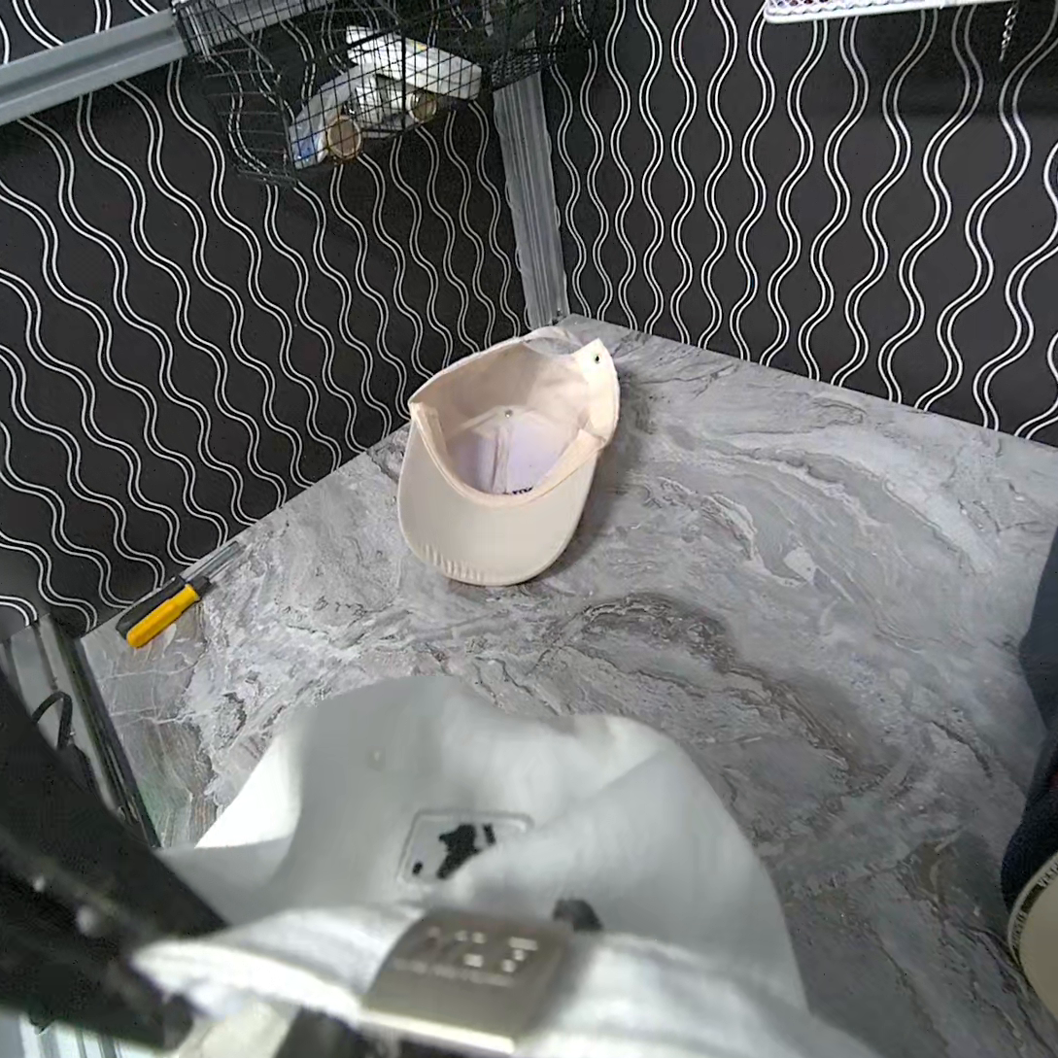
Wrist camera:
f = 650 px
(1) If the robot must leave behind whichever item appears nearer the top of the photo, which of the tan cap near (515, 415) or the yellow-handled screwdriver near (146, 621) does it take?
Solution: the yellow-handled screwdriver
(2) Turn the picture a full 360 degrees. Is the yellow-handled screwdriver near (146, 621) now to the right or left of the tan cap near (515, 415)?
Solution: left
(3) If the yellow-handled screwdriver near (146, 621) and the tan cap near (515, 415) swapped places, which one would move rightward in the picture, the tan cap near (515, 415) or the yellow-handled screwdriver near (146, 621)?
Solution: the yellow-handled screwdriver
